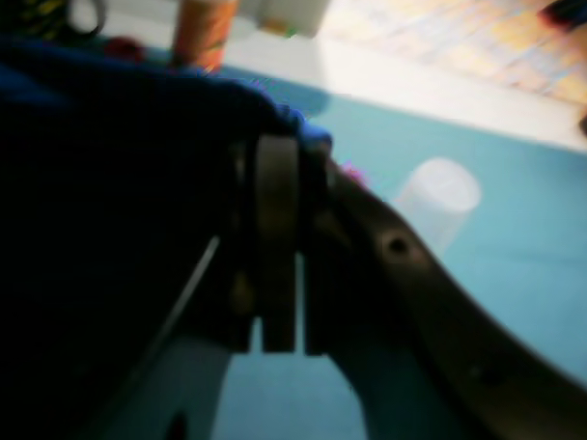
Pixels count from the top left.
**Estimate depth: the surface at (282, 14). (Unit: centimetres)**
81.3

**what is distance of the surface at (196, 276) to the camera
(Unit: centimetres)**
7.4

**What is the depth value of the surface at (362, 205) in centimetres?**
8.9

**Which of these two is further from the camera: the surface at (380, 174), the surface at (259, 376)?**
surface at (380, 174)

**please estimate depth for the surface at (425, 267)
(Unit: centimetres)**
7.5

